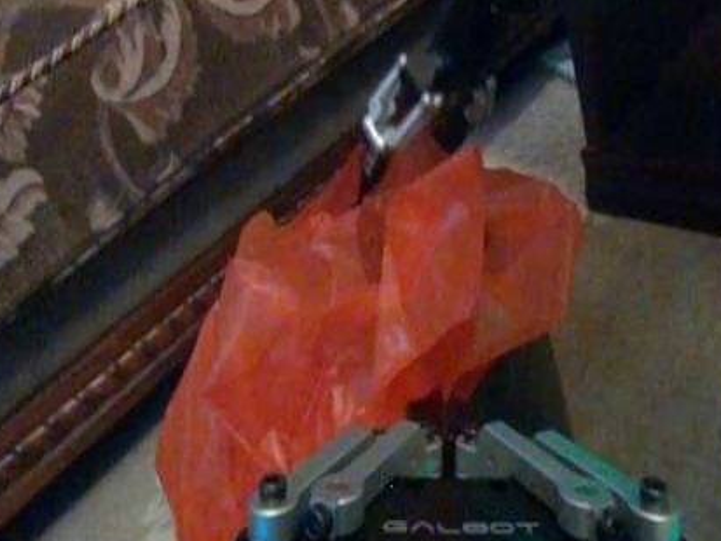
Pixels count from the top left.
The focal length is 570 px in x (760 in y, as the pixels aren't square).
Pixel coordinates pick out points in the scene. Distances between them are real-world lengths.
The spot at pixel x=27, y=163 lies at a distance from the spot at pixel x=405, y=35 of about 61.5 centimetres.
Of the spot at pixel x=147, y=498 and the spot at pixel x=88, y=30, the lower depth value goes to the spot at pixel x=88, y=30.
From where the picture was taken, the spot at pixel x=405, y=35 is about 101.0 centimetres away.
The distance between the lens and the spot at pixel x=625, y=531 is 12.4 centimetres.
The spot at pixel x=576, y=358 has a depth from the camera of 64.5 centimetres.
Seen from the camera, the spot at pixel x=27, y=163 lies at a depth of 65.3 centimetres.
